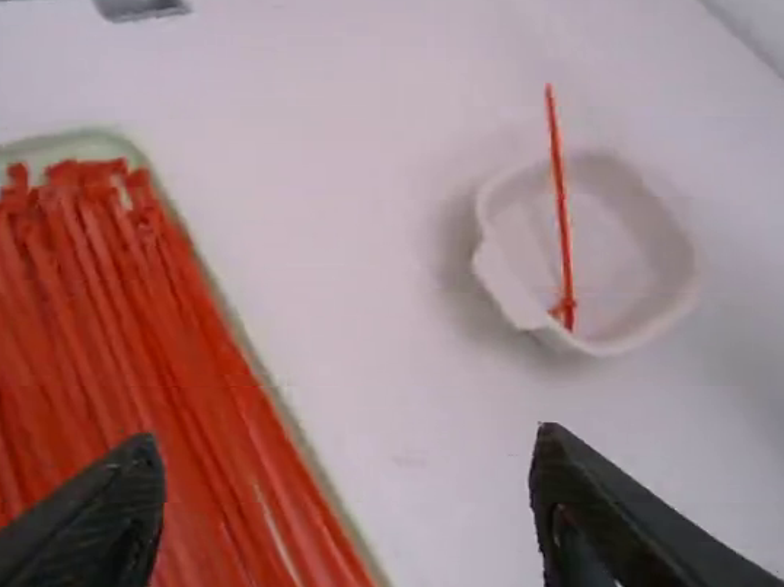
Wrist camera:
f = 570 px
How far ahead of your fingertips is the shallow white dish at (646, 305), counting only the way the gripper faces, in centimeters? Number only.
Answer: 29.3
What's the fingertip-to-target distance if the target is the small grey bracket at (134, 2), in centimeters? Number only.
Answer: 42.5
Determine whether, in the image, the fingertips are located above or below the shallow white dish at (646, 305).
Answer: Below.
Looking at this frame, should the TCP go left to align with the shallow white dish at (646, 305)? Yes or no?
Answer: No.
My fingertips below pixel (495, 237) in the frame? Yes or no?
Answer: Yes.
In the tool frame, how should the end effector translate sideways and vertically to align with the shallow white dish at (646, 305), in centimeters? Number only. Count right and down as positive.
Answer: [22.4, 15.0]
